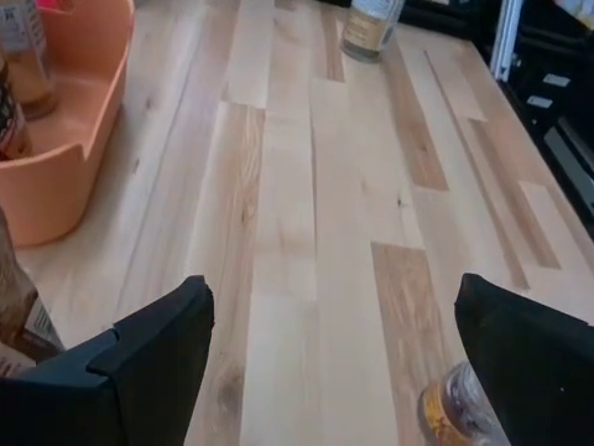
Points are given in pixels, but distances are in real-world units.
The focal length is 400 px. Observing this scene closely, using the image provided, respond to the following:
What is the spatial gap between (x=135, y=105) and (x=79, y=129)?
56mm

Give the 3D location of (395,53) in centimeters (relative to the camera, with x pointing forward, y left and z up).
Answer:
(54.3, -13.3, 22.9)

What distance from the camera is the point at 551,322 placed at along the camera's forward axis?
7.4 centimetres

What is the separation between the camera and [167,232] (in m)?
0.272

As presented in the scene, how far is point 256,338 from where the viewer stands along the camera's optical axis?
239 mm

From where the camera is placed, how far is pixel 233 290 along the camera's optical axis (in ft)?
0.837

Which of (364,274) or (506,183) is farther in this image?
(506,183)

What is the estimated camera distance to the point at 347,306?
0.268 m

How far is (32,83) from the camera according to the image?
281 mm

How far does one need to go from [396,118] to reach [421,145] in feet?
0.150

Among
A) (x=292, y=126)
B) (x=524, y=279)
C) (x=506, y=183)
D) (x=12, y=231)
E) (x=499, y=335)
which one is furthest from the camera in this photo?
(x=506, y=183)

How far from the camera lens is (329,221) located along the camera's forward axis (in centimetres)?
31.4

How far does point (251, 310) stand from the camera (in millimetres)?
250

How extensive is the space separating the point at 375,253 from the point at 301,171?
96mm

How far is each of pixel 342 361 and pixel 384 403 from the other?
33 mm

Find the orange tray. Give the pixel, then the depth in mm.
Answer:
[15, 186], 189 mm

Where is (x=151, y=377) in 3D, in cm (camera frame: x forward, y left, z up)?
(6.9, 2.5, -2.7)

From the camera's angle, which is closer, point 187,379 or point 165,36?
point 187,379
